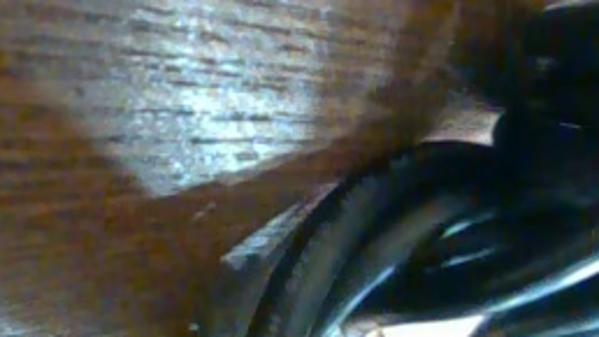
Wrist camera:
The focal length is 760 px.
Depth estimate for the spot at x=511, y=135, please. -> Roughly 3.5 in
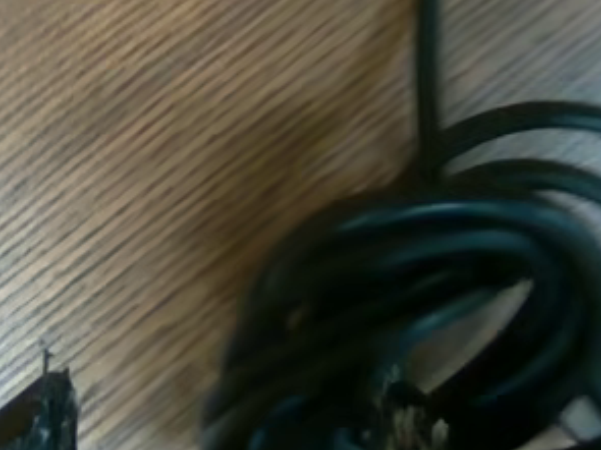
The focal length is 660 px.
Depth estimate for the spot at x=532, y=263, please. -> Roughly 5.3 in
